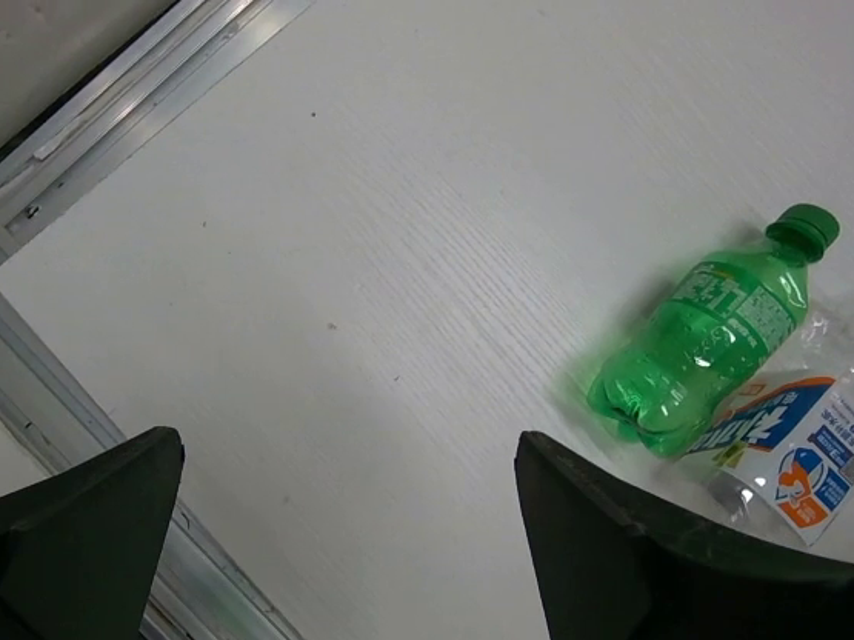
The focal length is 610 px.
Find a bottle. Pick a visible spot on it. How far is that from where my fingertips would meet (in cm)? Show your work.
Where the fingertips would meet: at (345, 443), depth ≈ 14.9 cm
Bottle: at (739, 303), depth ≈ 30.3 cm
Ahead = object depth − fingertip depth = 30.3 − 14.9 = 15.4 cm
Right of the fingertips ≈ 19.4 cm
Down from the fingertips ≈ -5.3 cm
Distance = √(ahead² + right² + down²) = √(15.4² + 19.4² + (-5.3)²) = 25.3 cm
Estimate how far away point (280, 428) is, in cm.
35.3
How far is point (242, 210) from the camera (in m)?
0.354
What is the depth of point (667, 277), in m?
0.360
